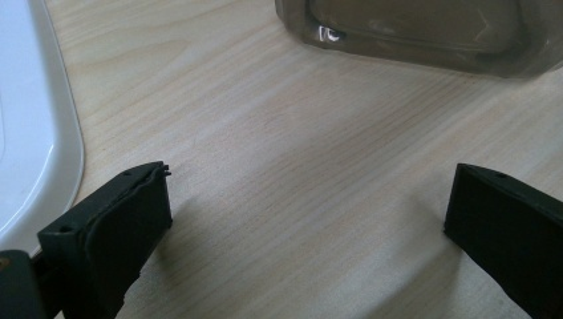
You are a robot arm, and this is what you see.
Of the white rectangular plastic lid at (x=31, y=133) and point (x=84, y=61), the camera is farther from point (x=84, y=61).
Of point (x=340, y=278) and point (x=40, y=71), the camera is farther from point (x=40, y=71).
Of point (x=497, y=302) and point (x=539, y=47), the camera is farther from point (x=539, y=47).
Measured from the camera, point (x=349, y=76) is 12.8 cm away.
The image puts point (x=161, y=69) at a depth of 12.9 cm.
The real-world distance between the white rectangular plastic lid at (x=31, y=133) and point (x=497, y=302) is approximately 17.2 cm.
